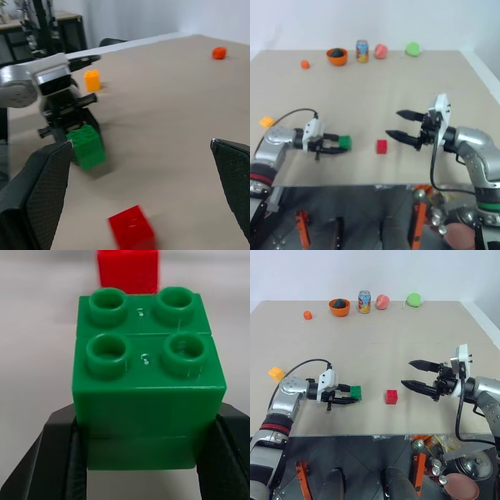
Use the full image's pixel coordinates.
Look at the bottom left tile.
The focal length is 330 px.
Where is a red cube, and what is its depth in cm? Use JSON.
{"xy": [127, 256], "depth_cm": 16.0}
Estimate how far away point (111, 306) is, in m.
0.091
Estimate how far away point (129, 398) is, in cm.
7.4
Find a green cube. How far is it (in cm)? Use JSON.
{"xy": [144, 380], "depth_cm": 7.4}
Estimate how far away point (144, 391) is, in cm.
7.2
